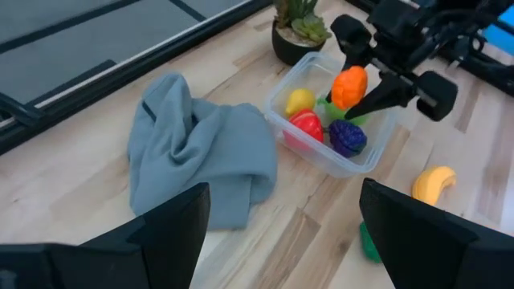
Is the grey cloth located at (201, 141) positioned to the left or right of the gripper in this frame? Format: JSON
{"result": "left"}
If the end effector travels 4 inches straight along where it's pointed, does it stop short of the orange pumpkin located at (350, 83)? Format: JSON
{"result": true}
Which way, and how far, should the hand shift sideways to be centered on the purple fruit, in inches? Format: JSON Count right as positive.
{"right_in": 4.5}
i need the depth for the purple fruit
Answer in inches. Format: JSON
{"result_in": 14.5}
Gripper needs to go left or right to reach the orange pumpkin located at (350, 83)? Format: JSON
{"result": "right"}
